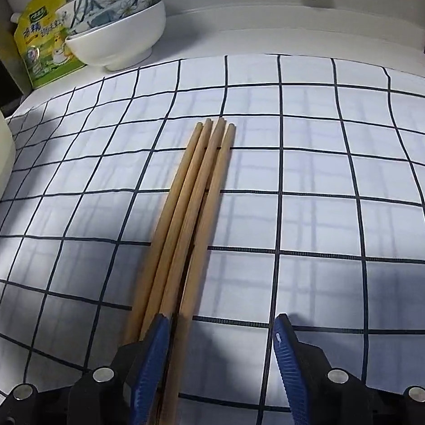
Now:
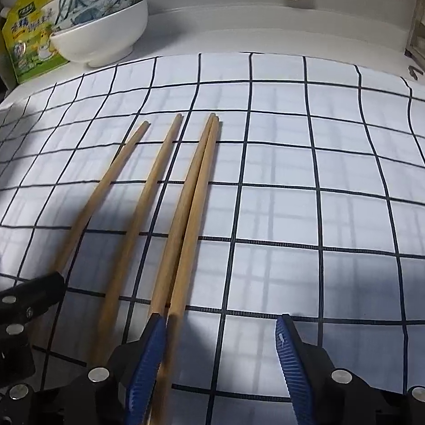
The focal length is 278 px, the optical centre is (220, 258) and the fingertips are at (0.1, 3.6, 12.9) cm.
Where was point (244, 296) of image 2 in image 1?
[286, 308]
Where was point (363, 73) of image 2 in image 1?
[391, 76]
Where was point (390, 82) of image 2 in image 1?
[418, 84]
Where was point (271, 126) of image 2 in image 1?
[306, 131]
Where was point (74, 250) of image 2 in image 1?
[109, 263]
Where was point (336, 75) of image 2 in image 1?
[365, 78]
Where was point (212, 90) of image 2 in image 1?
[241, 93]
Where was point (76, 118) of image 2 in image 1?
[99, 123]
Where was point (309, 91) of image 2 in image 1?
[340, 95]
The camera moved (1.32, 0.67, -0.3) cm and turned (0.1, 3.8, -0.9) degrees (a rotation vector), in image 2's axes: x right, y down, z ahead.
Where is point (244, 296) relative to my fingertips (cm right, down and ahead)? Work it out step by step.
In image 1: (286, 308)
Lens distortion: too large to triangulate
Estimated depth ~ 13.4 cm
Right of the camera = (x - centre x) * depth / focal length = (244 - 220) * 13.4 / 278 = 1.2 cm
Down from the camera = (y - centre y) * depth / focal length = (296 - 258) * 13.4 / 278 = 1.8 cm
From the fingertips = (right, down, depth) - fingertips = (1.2, 1.8, 13.4) - (0.1, 3.6, 12.9) = (1.1, -1.8, 0.5) cm
Between the fingers? maybe
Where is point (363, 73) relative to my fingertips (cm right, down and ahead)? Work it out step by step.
In image 1: (391, 76)
Lens distortion: too large to triangulate
Estimated depth ~ 17.4 cm
Right of the camera ~ 12.1 cm
Down from the camera ~ -15.7 cm
From the fingertips = (right, down, depth) - fingertips = (12.1, -15.7, 17.4) - (0.1, 3.6, 12.9) = (12.0, -19.3, 4.5) cm
Between the fingers? no
